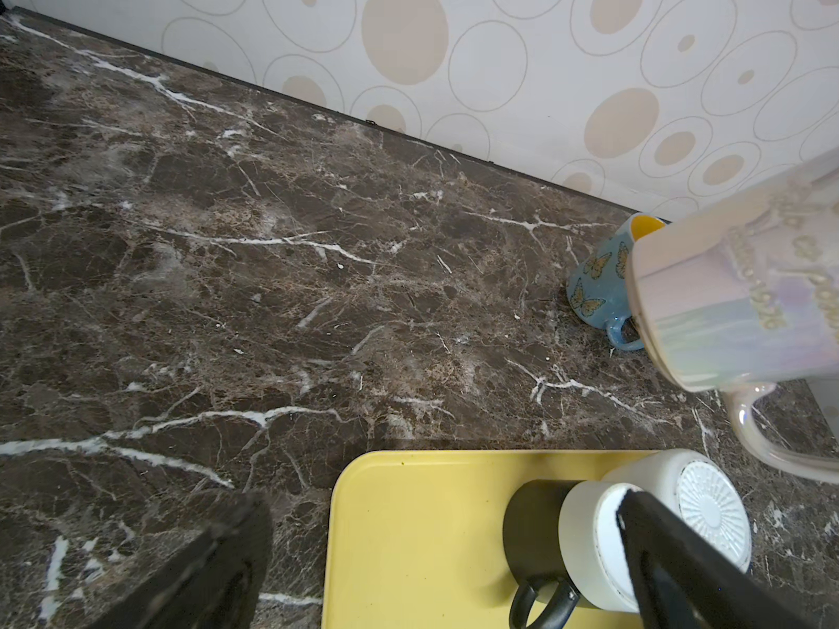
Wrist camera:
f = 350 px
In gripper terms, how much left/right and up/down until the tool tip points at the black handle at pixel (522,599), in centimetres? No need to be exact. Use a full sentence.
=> Move 6 centimetres to the right and 21 centimetres down to align with the black handle at pixel (522,599).
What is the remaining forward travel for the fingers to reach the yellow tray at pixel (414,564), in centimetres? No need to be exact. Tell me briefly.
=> About 10 centimetres along the axis.
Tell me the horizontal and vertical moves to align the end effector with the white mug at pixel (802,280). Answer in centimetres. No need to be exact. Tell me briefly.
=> I'd say 14 centimetres to the right and 4 centimetres up.
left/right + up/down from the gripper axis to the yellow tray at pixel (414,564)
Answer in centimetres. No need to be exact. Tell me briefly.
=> It's 2 centimetres to the left and 19 centimetres down.
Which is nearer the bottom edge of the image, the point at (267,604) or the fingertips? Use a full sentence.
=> The point at (267,604) is nearer the bottom of the image than the fingertips.
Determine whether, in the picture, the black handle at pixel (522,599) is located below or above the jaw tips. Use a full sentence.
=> In the picture, the black handle at pixel (522,599) is below the jaw tips.
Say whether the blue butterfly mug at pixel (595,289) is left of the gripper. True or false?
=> False.
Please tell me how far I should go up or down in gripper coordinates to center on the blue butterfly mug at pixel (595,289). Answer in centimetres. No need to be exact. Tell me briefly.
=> The gripper should go 7 centimetres down.
